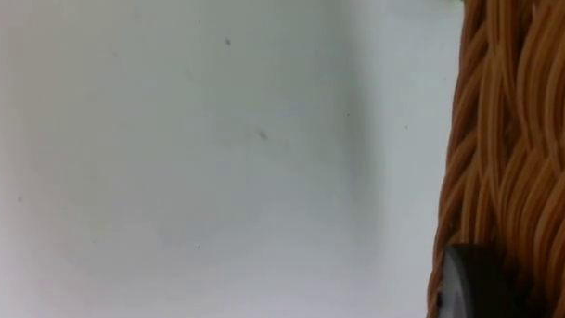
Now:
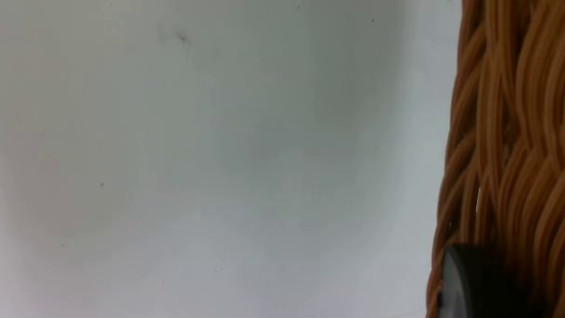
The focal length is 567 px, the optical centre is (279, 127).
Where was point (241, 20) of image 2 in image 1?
[306, 124]
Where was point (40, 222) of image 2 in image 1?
[151, 276]
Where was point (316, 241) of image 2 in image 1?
[369, 316]
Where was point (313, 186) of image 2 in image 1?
[364, 264]
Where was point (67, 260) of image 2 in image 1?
[168, 312]
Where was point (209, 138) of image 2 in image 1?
[280, 216]
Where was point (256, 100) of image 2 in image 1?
[317, 187]
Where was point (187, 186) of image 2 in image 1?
[263, 255]
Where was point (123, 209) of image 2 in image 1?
[213, 271]
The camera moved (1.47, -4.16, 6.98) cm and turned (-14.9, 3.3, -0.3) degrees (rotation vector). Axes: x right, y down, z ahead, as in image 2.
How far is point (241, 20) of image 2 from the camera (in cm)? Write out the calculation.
Same point in image 1: (306, 124)
Lens distortion: small
With the camera's turn undone = (306, 124) rotated by (14.9, -3.3, 0.3) degrees = (274, -27)
Parallax in y = -27 - 20 = -47 px
Pixels from centre = -27 - 127 = -154 px
Depth = (focal length × move down - pixels from centre × move ahead) / parallax = (567 × (-4.16) - (-154) × 6.98) / (-47) = (-2358.72 - (-1074.92)) / (-47) = -1283.8 / (-47) = 27.3 cm
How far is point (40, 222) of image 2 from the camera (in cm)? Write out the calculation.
Same point in image 1: (151, 276)
Lens distortion: small
With the camera's turn undone = (151, 276) rotated by (14.9, -3.3, 0.3) degrees = (120, 126)
Parallax in y = 126 - 222 = -96 px
Pixels from centre = 126 - 127 = -1 px
Depth = (focal length × move down - pixels from centre × move ahead) / parallax = (567 × (-4.16) - (-1) × 6.98) / (-96) = (-2358.72 - (-6.98)) / (-96) = -2351.74 / (-96) = 24.5 cm
